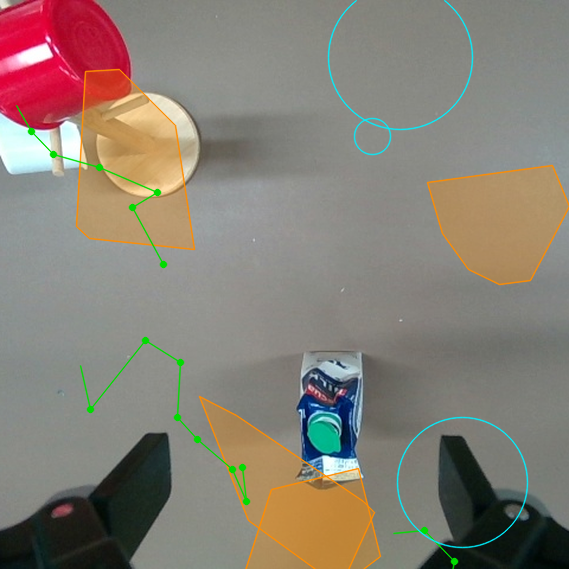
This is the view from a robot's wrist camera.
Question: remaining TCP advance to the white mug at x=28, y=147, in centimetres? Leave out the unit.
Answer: 25.2

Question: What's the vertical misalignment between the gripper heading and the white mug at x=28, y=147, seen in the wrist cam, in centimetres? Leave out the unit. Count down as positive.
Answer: -16.6

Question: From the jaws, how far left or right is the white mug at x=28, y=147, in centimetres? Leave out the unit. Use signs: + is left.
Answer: 26.0

